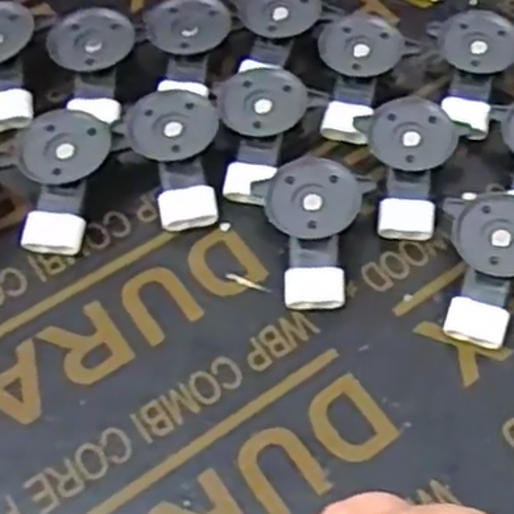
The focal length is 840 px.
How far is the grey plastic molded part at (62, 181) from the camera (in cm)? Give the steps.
Opposite edges: (75, 110), (33, 252)
Physical size ≈ 7.1 cm
Size in the image = √((75 − 33)² + (252 − 110)²) = 148 px
Depth = focal length × physical size ÷ size in the image = 840 × 7.1 ÷ 148 = 40.3 cm
